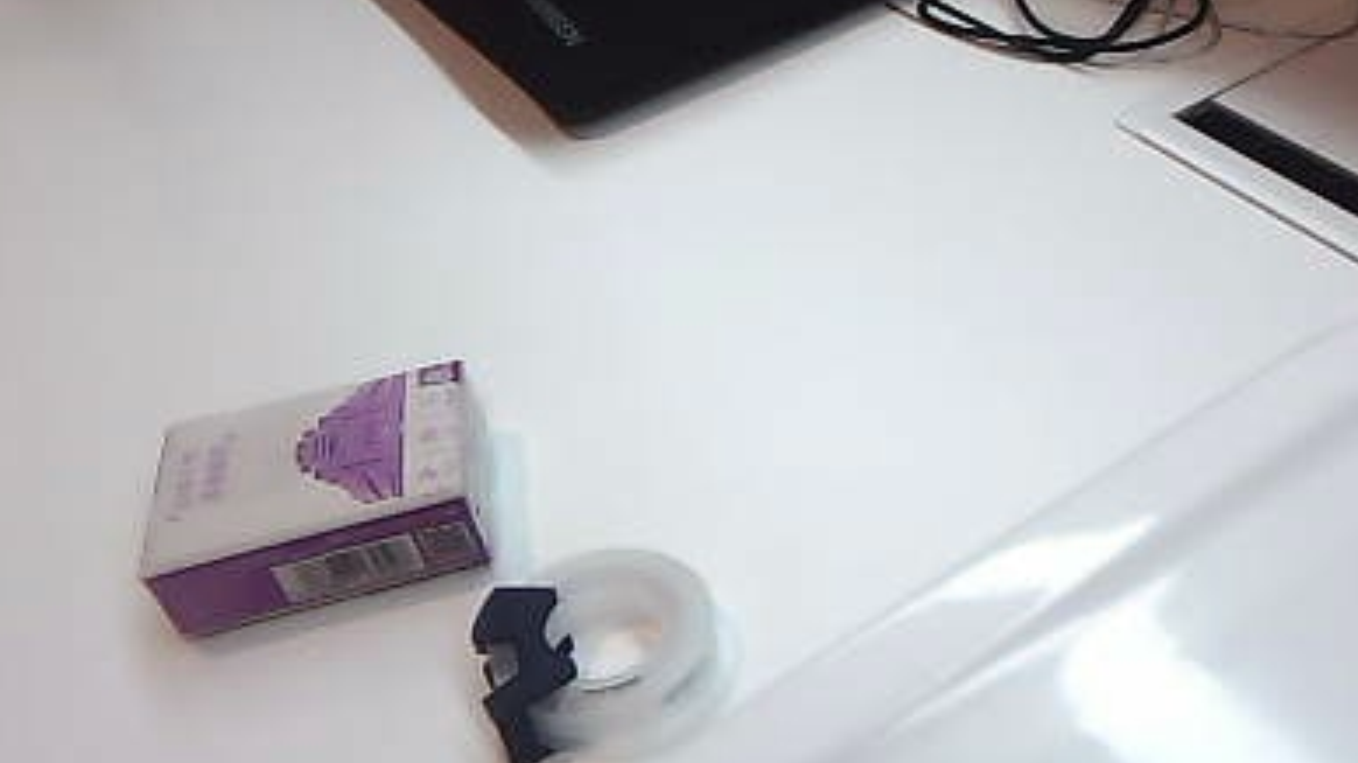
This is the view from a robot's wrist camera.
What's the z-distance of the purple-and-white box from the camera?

36.6 centimetres

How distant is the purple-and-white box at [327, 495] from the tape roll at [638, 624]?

8.3 centimetres

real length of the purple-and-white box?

7.7 centimetres

